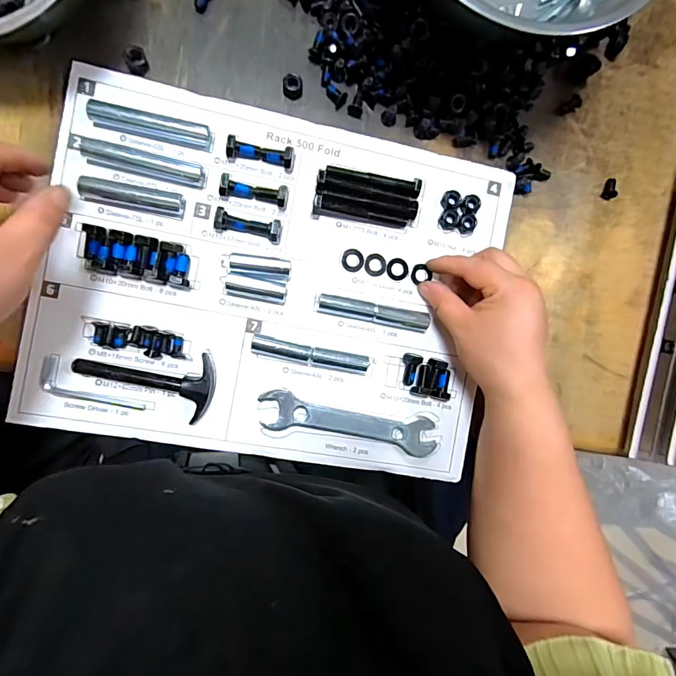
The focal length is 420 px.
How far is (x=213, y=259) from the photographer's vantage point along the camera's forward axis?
33.6cm

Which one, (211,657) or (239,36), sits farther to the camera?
(239,36)

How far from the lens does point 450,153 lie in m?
0.37

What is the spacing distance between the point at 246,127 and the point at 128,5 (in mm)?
129

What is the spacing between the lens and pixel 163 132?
12.83 inches

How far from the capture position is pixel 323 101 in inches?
13.74

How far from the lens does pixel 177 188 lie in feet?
1.08

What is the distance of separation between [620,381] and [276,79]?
16.28 inches

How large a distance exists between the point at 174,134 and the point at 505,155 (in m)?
0.28

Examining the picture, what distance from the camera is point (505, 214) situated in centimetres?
37.0

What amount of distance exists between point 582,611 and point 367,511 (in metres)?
0.17

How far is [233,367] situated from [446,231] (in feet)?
0.71

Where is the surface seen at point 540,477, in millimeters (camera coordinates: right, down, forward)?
(146, 100, 300)

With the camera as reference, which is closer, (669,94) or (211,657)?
(211,657)

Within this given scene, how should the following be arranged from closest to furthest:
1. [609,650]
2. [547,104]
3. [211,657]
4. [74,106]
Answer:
1. [211,657]
2. [609,650]
3. [74,106]
4. [547,104]

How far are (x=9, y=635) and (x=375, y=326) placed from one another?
0.28 meters

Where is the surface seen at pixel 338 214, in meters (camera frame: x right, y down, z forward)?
(0.000, -0.102, 0.343)

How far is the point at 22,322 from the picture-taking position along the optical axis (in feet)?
1.04

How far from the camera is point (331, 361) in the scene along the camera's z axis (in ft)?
1.12

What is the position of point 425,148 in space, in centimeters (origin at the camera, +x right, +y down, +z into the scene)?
(7.7, -16.6, 36.5)

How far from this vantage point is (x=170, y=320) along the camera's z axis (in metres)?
0.33

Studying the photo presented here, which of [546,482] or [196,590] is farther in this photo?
[546,482]

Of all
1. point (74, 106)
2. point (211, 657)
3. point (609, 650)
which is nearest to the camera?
point (211, 657)
